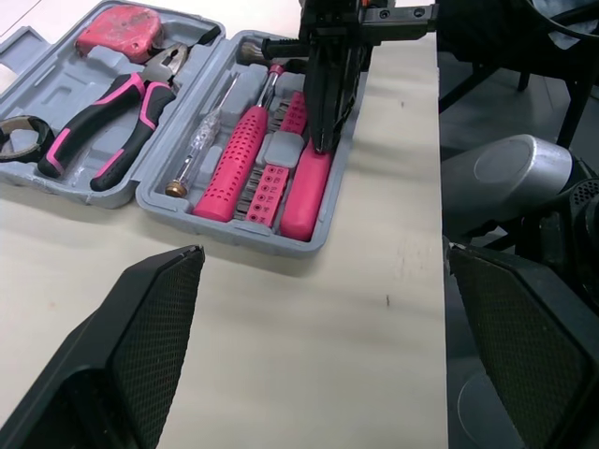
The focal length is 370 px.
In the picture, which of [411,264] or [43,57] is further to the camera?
[43,57]

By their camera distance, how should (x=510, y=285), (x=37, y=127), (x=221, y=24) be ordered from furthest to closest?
(x=221, y=24) → (x=37, y=127) → (x=510, y=285)

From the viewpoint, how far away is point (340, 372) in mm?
195

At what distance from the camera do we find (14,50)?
271 millimetres

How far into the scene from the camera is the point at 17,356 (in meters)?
0.189

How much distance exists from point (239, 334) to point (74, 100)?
21.5cm

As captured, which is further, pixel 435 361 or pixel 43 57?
pixel 43 57

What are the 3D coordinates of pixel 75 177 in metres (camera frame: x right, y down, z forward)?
(-0.145, -0.031, 0.235)

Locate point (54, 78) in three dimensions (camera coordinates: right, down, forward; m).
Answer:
(-0.190, -0.114, 0.282)

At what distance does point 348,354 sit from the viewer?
7.89 inches

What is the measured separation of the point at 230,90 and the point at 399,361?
0.747 feet

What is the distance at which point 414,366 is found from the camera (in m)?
0.200

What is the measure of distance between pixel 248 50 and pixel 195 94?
2.84 inches

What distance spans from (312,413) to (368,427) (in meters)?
0.029

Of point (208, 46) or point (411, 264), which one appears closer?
point (411, 264)

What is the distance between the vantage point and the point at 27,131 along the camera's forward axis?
252mm

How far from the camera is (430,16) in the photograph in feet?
0.669

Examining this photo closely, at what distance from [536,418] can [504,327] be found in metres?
0.017

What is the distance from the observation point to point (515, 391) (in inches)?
2.88

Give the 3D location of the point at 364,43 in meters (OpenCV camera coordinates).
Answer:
(0.040, -0.113, 0.228)

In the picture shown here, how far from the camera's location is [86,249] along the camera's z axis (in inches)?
8.65

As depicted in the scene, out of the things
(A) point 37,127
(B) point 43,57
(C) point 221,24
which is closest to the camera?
(A) point 37,127

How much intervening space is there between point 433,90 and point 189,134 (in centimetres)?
21.5
